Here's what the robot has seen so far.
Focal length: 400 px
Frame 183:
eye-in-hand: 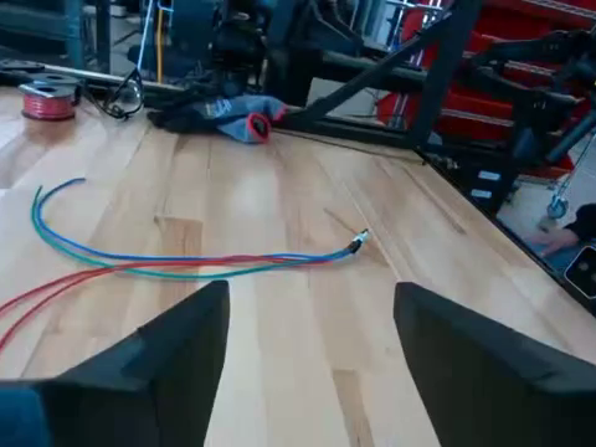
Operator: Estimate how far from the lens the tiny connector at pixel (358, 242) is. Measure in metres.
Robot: 0.417
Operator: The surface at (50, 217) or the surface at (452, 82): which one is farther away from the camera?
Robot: surface at (452, 82)
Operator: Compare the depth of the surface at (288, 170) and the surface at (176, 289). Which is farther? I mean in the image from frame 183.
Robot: surface at (288, 170)
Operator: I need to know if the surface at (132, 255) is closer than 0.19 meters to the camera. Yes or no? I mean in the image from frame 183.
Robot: No
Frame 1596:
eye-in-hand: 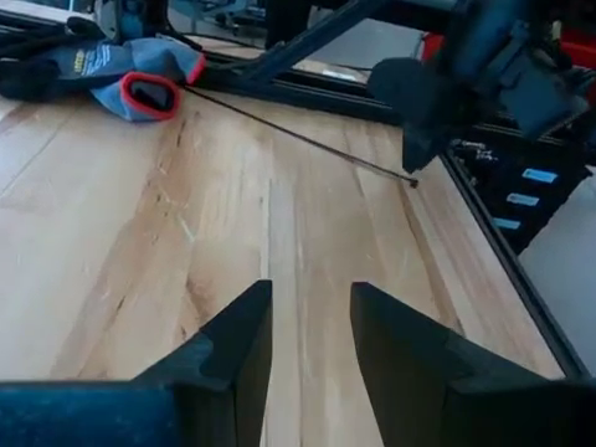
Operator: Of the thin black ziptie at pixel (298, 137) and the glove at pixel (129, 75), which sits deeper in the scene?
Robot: thin black ziptie
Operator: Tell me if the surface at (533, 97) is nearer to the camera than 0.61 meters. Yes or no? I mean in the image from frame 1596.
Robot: Yes
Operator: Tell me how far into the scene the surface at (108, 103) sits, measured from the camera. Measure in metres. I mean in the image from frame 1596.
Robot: 0.374
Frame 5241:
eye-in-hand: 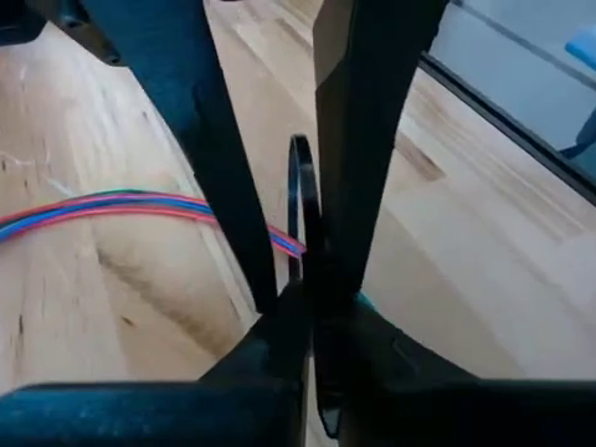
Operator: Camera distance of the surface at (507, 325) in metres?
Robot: 0.178
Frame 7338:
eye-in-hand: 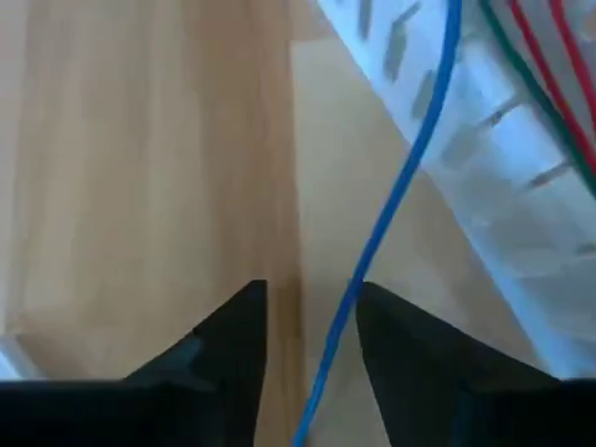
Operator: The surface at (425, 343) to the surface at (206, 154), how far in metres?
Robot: 0.096
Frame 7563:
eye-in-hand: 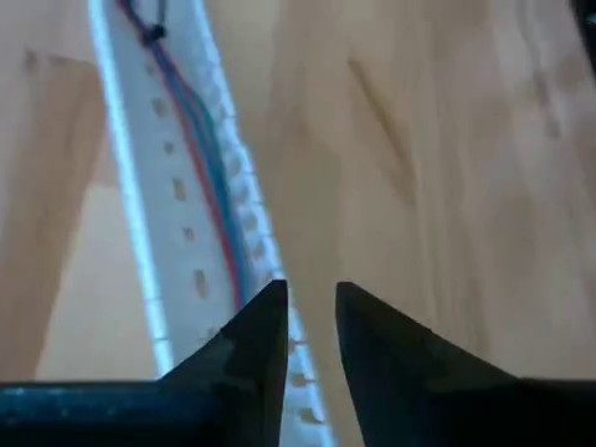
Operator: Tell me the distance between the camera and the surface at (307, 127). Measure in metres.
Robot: 0.255
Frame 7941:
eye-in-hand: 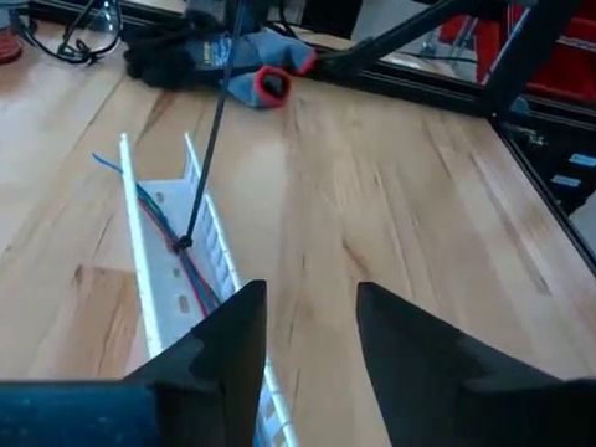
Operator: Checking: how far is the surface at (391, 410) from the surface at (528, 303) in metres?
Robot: 0.315
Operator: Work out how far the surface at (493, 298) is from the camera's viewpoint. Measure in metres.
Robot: 0.338
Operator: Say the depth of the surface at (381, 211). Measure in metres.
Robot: 0.382
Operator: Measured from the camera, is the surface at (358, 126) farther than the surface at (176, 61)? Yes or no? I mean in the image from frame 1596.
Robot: Yes
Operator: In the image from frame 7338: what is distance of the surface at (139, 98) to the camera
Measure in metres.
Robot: 0.140
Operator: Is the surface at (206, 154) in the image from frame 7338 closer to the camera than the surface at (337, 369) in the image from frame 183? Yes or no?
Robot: Yes
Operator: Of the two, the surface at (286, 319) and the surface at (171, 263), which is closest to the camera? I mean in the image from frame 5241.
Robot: surface at (286, 319)
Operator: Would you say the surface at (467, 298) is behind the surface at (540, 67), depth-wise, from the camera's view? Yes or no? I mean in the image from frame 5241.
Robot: No
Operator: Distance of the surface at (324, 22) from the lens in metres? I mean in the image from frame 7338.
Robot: 0.139
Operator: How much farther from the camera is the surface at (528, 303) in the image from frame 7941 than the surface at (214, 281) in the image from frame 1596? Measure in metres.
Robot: 0.083
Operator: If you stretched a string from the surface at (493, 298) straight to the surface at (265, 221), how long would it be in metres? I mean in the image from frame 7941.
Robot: 0.199
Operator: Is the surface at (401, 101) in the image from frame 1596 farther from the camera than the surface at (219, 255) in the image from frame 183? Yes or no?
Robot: No
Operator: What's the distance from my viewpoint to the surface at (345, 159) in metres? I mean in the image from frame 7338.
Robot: 0.130
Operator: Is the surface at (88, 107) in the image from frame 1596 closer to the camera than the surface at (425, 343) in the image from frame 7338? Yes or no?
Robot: No
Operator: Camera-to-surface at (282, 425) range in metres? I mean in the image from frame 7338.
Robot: 0.123
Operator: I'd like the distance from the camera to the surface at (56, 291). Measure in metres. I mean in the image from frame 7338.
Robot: 0.133
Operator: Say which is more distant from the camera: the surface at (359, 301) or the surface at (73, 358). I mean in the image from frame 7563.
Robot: surface at (73, 358)
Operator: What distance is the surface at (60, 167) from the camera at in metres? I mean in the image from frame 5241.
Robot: 0.211
